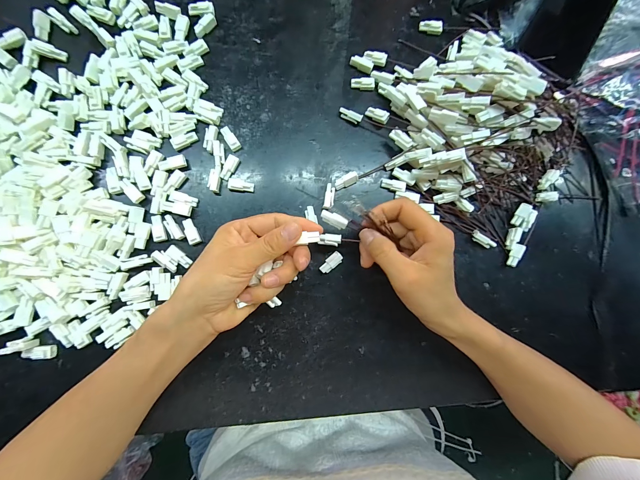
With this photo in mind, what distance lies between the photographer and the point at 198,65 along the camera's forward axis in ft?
0.929

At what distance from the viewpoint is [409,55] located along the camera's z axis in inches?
12.32

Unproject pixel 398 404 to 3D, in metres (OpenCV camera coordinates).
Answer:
(0.079, 0.168, 0.279)

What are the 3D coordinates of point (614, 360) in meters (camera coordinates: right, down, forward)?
(0.327, 0.134, 0.305)

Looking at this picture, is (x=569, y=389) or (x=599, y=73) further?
(x=599, y=73)

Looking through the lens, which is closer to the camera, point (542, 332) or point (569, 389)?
point (569, 389)

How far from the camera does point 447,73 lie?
27.9cm

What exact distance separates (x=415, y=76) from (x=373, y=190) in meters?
0.128

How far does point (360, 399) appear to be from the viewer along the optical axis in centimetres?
27.6

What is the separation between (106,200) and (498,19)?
0.472 metres

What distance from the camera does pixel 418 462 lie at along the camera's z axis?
261 millimetres

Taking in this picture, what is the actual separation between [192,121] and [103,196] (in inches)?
4.34

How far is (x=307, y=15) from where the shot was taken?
0.997 feet

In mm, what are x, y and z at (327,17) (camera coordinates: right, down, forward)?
(8, -247, 306)

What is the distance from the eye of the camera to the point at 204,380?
264 millimetres

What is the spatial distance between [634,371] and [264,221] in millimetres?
436

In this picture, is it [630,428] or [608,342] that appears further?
[608,342]

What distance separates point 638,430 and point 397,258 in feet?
0.860

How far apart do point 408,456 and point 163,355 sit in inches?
9.85

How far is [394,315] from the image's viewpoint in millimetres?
282

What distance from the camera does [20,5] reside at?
27.2cm
